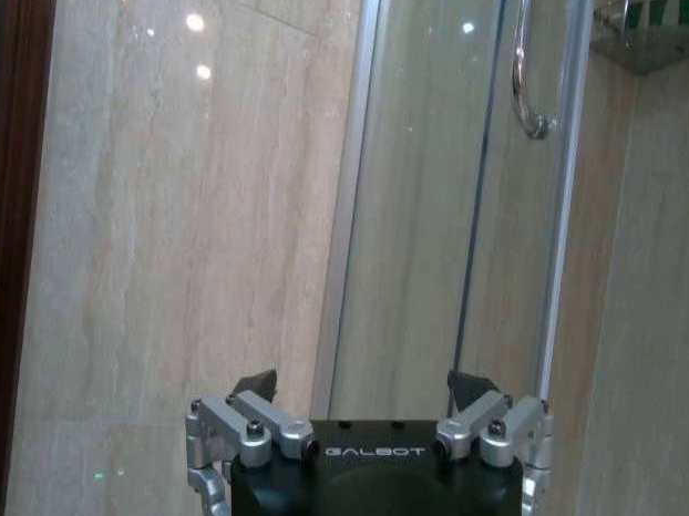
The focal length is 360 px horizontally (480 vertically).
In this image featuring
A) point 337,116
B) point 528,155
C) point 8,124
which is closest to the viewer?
point 528,155

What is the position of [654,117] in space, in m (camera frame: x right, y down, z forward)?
(0.866, -0.293, 1.009)

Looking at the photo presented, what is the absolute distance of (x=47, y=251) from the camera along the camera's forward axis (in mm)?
593

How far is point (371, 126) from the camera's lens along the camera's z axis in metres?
0.740

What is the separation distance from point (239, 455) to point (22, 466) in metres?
0.714

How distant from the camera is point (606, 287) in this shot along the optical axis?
106.4 centimetres

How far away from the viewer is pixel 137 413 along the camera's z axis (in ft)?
2.141

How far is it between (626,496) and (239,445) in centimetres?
120.2

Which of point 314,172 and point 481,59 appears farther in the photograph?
point 314,172

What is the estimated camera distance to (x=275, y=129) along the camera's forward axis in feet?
2.334

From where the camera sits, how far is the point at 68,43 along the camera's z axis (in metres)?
0.588

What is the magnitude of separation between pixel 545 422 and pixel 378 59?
689 millimetres

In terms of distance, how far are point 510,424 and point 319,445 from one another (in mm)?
75

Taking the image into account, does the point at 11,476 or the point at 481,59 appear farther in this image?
the point at 11,476

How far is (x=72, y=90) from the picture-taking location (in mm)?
593

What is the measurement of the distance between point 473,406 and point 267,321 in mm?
613

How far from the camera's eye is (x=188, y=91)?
654 millimetres

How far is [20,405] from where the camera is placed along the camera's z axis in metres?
0.592

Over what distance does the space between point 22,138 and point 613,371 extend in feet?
4.571

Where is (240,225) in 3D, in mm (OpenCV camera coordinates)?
(-199, -48, 698)

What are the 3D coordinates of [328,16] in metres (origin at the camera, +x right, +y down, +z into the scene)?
(-0.032, -0.370, 0.738)

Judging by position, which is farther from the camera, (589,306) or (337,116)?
(589,306)

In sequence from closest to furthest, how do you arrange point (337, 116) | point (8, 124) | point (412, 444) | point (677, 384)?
point (412, 444)
point (8, 124)
point (337, 116)
point (677, 384)
